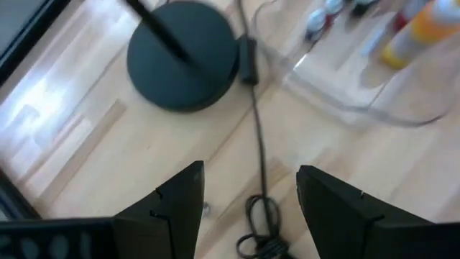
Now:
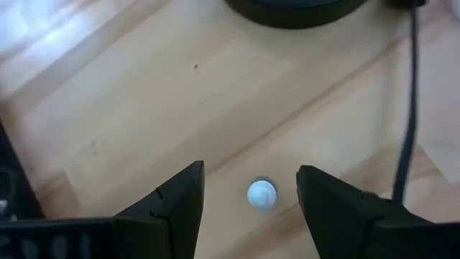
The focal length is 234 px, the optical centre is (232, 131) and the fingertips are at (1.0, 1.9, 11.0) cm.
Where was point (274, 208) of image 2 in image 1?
[211, 218]
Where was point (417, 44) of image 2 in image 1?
[257, 110]
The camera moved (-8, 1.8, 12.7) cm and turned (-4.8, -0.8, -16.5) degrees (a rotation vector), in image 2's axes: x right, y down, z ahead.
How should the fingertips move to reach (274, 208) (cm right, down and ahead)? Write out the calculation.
Same point in image 1: (211, 218)
Lens distortion: small
Without the rotation = (211, 218) rotated by (4.8, 0.8, 16.5) degrees = (194, 188)
Shift in x = 194 - 274 = -80 px
Pixels from centre = 194 - 232 = -38 px
Depth = (focal length × move right - pixels from centre × move ahead) / shift = (234 × (-8) - (-38) × 12.7) / (-80) = (-1872 - (-482.6)) / (-80) = -1389.4 / (-80) = 17.4 cm
Right of the camera = (x - centre x) × depth / focal length = (274 - 232) × 17.4 / 234 = 3.1 cm
Down from the camera = (y - centre y) × depth / focal length = (208 - 131) × 17.4 / 234 = 5.7 cm
Offset = (right, down, depth) - fingertips = (3.1, 5.7, 17.4) - (1.0, 1.9, 11.0) = (2.1, 3.8, 6.4) cm
Between the fingers? no
